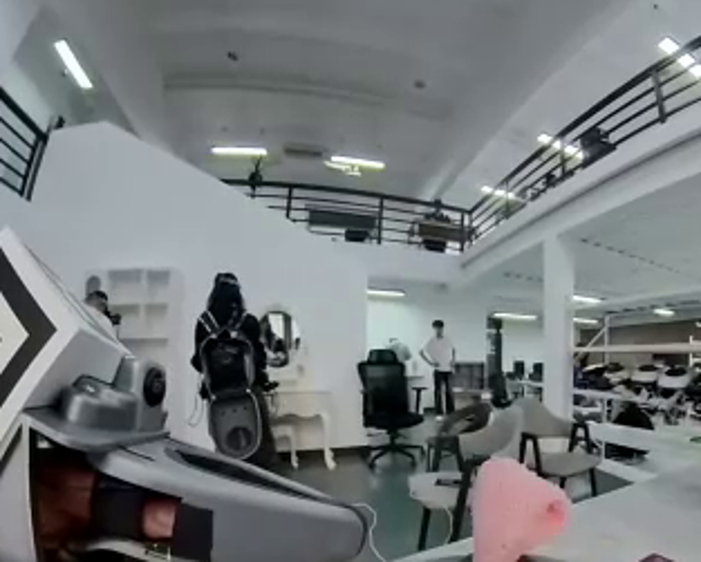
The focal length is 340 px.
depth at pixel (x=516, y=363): 5.06 meters
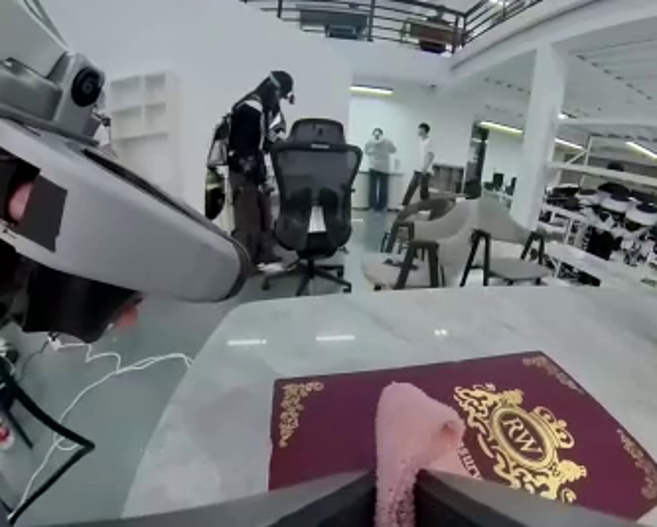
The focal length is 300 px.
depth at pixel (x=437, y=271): 1.21 meters
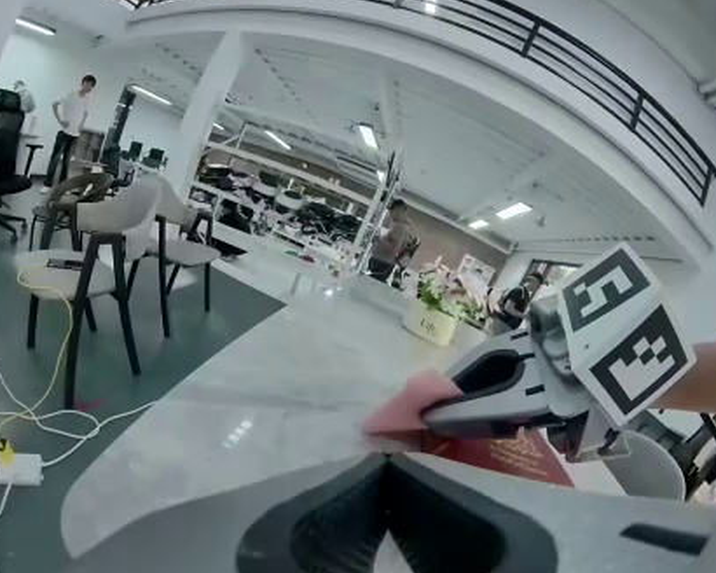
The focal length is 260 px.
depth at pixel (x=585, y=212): 2.95 meters
